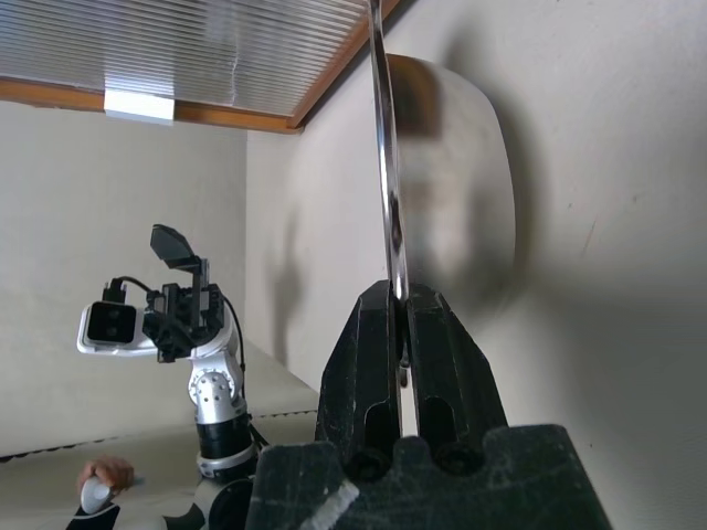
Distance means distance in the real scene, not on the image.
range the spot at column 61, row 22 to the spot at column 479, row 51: 260 mm
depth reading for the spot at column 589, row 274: 149 mm
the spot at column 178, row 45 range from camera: 300 mm
